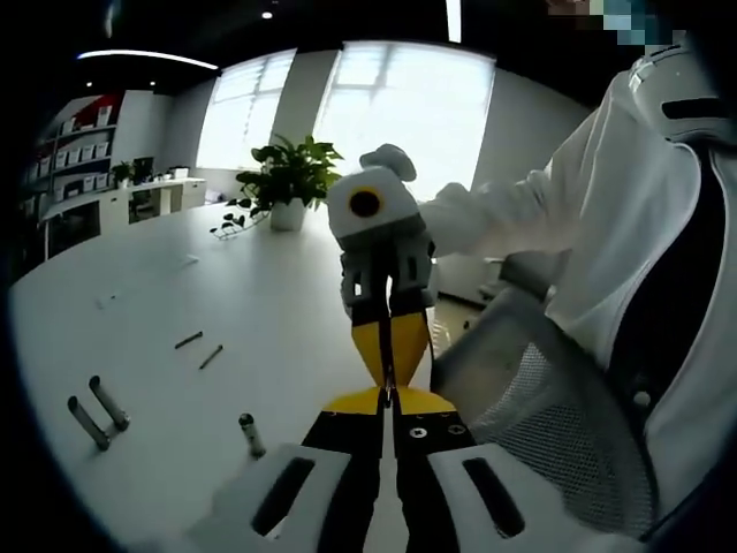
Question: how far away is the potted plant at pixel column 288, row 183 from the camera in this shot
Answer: around 29.0 inches

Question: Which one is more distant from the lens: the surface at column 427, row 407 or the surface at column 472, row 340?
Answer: the surface at column 472, row 340

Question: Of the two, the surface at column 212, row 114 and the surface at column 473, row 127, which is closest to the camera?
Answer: the surface at column 473, row 127

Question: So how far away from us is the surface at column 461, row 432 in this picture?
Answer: around 2.7 inches

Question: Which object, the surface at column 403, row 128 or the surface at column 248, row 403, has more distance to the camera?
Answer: the surface at column 403, row 128

